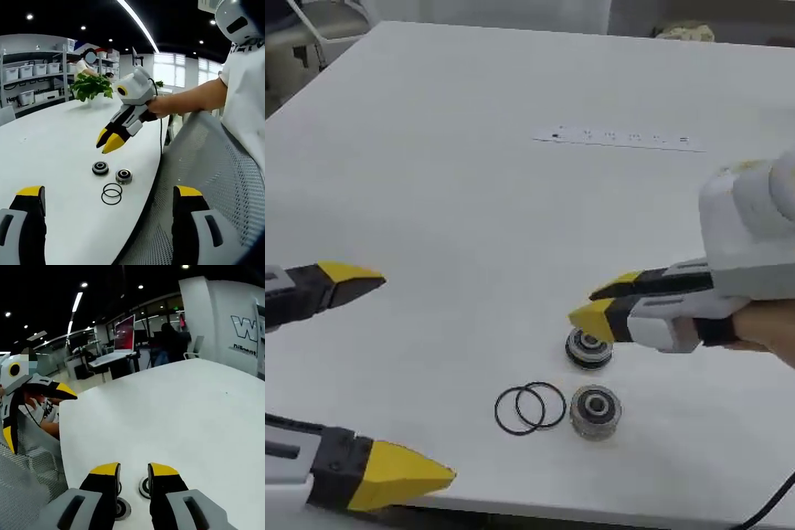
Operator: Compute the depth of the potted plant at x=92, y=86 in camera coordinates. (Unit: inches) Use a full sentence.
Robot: By my estimate, the potted plant at x=92, y=86 is 32.5 inches from the camera.
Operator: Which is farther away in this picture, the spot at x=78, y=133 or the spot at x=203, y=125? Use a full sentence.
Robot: Between the spot at x=78, y=133 and the spot at x=203, y=125, the object deeper in the scene is the spot at x=78, y=133.
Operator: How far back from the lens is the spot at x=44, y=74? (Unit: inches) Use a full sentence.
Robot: The camera sees the spot at x=44, y=74 at a depth of 61.4 inches.
